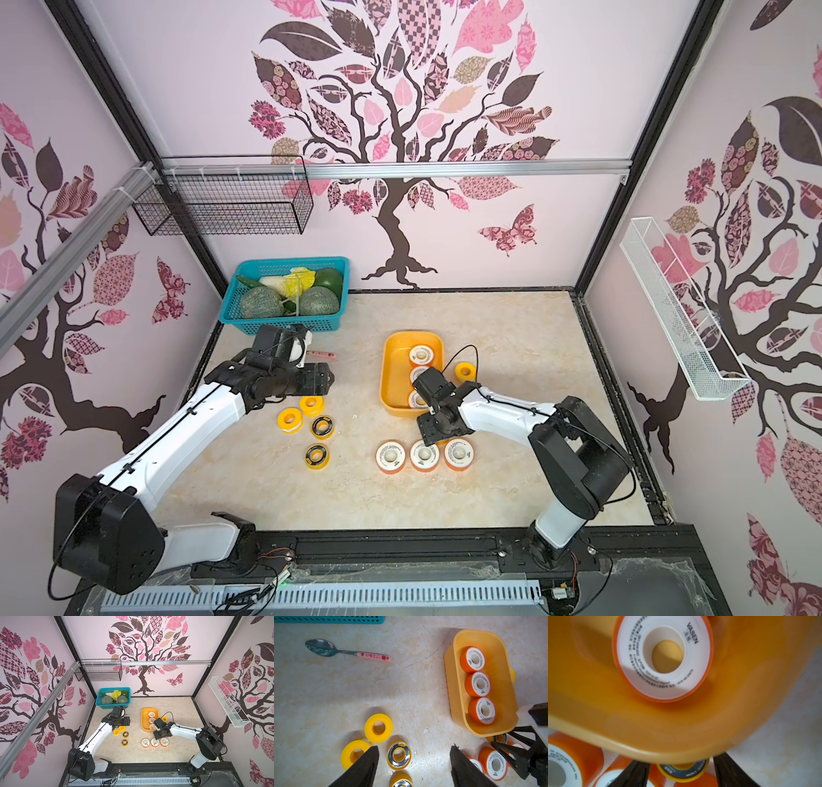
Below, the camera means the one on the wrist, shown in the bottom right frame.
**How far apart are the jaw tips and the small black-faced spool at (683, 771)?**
1.9cm

